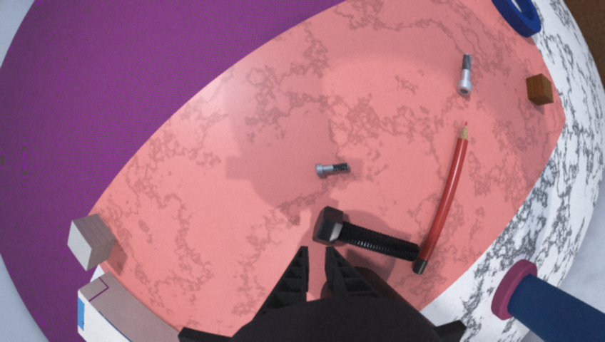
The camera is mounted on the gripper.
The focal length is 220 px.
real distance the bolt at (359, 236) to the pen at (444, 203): 0.08 m
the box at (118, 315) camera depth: 0.13 m
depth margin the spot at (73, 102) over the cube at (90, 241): 0.65 m
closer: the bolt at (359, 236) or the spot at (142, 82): The bolt at (359, 236)
